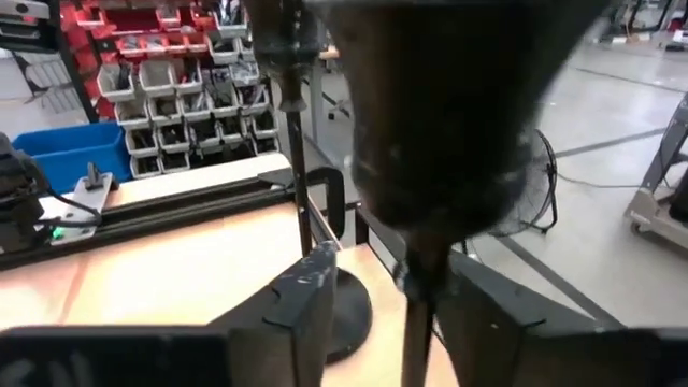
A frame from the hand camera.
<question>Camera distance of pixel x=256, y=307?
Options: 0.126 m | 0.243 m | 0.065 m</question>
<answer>0.065 m</answer>
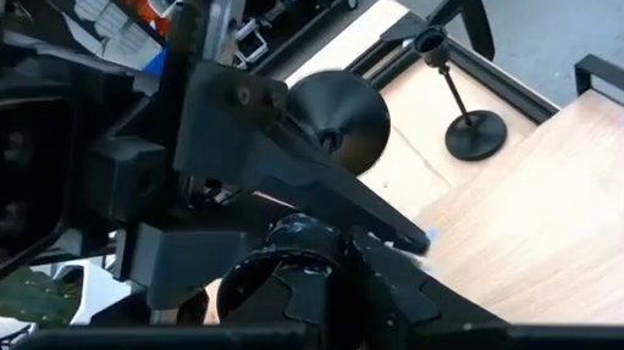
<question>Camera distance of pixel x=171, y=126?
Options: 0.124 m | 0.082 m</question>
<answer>0.124 m</answer>
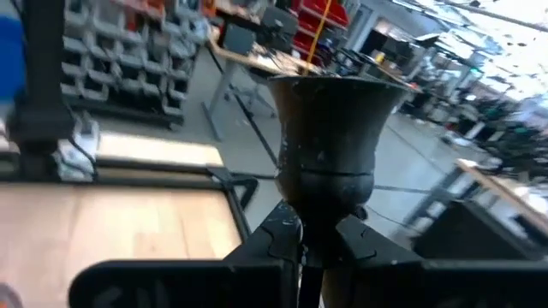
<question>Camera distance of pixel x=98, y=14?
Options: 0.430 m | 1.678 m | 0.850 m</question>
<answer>1.678 m</answer>
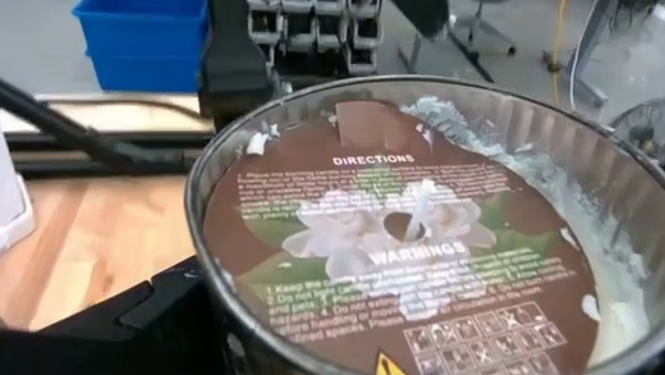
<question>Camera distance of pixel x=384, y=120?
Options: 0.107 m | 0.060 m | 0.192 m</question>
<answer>0.107 m</answer>
